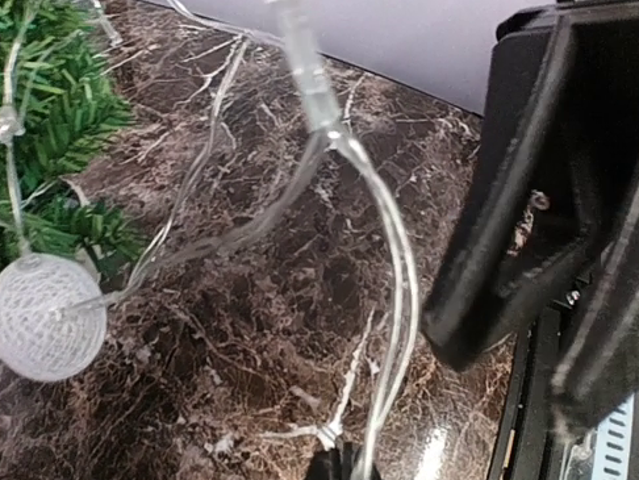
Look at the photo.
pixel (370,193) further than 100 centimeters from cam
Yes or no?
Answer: No.
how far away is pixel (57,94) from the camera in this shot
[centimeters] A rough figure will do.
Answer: 15 centimeters.
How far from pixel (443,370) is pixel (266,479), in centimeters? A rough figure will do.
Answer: 15 centimeters.
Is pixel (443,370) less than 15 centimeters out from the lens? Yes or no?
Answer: No.
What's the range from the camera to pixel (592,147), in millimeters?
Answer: 100 millimeters.
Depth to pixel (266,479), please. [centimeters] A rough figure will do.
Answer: 25 centimeters.
